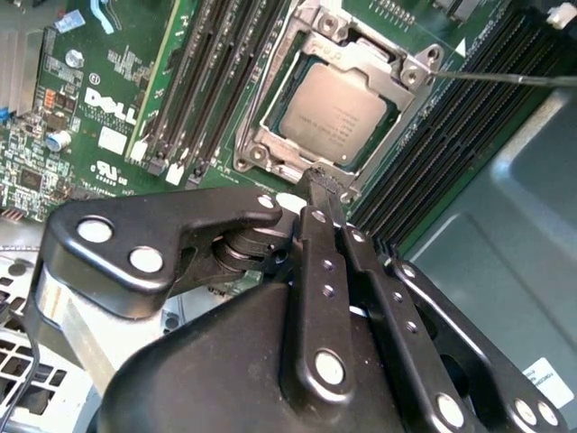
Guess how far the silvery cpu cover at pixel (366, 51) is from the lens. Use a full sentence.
The silvery cpu cover at pixel (366, 51) is at a depth of 16.0 cm.

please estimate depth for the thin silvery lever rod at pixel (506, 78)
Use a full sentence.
The depth of the thin silvery lever rod at pixel (506, 78) is 12.5 cm.

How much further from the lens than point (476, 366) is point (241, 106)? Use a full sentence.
In this image, point (241, 106) is behind point (476, 366) by roughly 8.4 cm.

